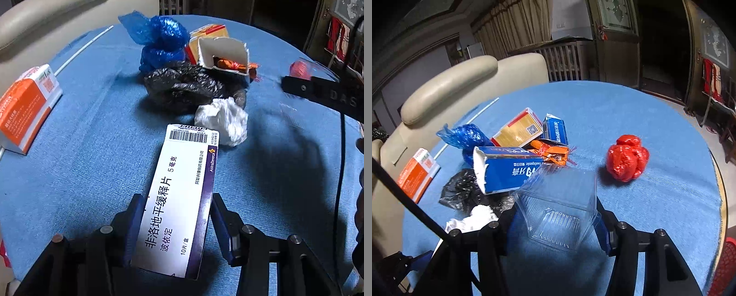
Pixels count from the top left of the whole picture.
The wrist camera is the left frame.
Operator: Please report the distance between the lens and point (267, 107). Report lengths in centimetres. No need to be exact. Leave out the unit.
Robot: 22
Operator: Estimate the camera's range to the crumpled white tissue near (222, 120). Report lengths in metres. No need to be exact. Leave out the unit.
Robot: 0.15
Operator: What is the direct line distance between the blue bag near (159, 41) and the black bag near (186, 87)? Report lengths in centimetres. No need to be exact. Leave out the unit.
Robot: 9
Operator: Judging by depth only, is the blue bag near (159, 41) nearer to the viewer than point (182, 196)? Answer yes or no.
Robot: no
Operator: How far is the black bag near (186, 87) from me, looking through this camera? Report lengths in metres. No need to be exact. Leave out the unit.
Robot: 0.15
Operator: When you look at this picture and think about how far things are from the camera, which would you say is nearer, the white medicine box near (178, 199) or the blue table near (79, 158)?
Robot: white medicine box
